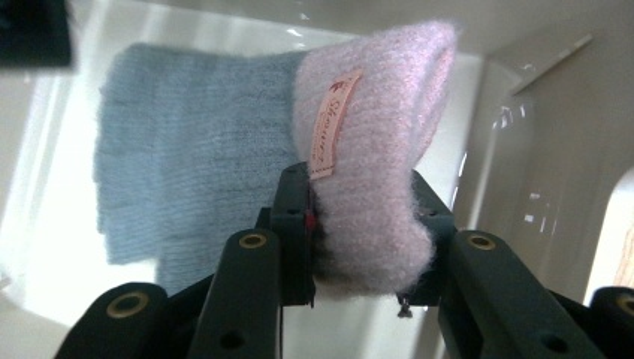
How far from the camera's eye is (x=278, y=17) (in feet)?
0.515

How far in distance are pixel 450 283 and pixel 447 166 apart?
0.260 feet

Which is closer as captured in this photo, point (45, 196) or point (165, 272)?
point (165, 272)

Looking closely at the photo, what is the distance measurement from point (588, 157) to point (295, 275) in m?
0.132

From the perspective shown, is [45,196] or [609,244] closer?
[609,244]

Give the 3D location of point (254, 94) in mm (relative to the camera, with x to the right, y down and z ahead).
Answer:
(-24, -33, 127)

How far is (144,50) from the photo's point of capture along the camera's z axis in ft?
0.524

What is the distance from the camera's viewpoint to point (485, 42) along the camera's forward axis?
0.460 feet

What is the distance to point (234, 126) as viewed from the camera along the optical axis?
0.125 meters

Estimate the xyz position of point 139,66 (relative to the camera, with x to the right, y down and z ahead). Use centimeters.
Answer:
(-7.8, -5.0, 14.2)

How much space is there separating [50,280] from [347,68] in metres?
0.188

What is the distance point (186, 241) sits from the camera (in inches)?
4.96

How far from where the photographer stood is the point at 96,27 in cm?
17.1

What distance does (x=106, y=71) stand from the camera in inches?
6.64

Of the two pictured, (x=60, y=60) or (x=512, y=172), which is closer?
(x=60, y=60)

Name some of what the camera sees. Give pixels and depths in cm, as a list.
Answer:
- fuzzy pale pink knit glove [382, 150]: 7.7 cm
- blue-grey knit glove [187, 163]: 13.0 cm

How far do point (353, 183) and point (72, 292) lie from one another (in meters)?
0.170

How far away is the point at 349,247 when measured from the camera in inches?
3.16
